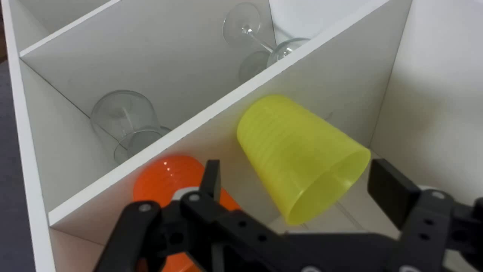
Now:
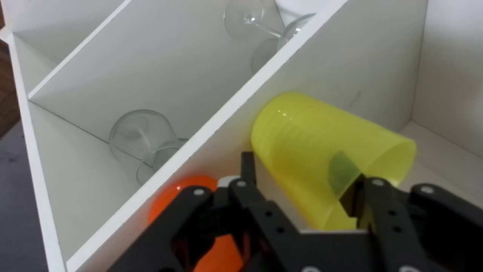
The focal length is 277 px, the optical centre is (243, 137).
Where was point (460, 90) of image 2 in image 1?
[412, 128]
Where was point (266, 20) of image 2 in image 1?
[260, 34]
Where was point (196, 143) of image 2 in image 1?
[190, 126]
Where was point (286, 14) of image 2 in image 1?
[279, 33]
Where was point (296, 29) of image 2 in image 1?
[287, 48]
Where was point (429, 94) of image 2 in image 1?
[387, 127]
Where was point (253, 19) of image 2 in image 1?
[249, 30]
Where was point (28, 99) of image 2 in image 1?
[20, 56]
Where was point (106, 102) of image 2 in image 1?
[95, 77]
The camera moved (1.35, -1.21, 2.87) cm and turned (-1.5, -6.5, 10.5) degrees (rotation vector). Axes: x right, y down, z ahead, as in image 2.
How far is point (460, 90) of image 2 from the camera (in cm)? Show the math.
Match in image 1: (412, 128)
Lens distortion: small
With the camera's turn undone = (412, 128) rotated by (1.5, 6.5, -10.5) degrees = (453, 83)
Shift in x = 453 − 460 = -7 px, too small to triangulate
Depth ≈ 29.8 cm
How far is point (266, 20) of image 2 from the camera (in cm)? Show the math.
Match in image 1: (260, 34)
Lens distortion: small
With the camera's turn undone = (260, 34) rotated by (1.5, 6.5, -10.5) degrees = (272, 20)
Shift in x = 272 − 266 = 6 px, too small to triangulate
Depth ≈ 47.0 cm
